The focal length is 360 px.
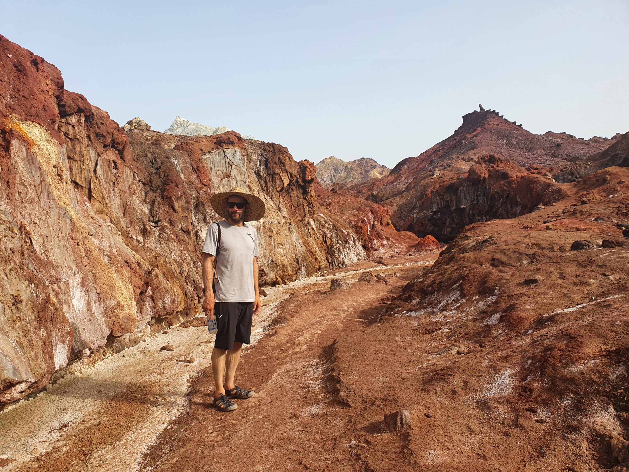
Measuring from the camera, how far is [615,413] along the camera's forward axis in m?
2.91

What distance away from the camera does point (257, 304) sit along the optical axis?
5.24m

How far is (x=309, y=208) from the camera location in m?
28.9

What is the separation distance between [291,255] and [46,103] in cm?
1473

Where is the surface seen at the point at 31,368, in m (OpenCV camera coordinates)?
(-4.22, 1.98, 5.41)

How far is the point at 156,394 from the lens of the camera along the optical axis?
19.0ft

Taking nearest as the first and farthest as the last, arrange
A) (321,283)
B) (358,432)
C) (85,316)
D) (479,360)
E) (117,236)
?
(358,432), (479,360), (85,316), (117,236), (321,283)

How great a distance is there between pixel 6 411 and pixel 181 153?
1669 cm

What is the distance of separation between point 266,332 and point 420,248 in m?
28.7

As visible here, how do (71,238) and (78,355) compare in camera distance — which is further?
(71,238)

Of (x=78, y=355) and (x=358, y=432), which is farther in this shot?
(x=78, y=355)

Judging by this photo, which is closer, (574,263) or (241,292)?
(241,292)

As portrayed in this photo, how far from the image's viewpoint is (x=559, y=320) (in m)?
5.27

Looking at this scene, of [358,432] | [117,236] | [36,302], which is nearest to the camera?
[358,432]

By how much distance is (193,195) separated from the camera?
18.5m

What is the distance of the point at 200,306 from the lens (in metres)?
13.9

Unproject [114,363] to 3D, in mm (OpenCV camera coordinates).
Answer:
(-4169, 2666, 7582)

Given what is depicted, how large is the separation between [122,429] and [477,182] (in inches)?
1766

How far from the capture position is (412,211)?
1967 inches

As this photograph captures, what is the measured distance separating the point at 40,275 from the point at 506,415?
7.42 meters

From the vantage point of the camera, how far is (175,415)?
496cm

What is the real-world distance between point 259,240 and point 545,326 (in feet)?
55.7

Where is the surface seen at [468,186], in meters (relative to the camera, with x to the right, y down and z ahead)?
(18.56, -6.00, 43.78)
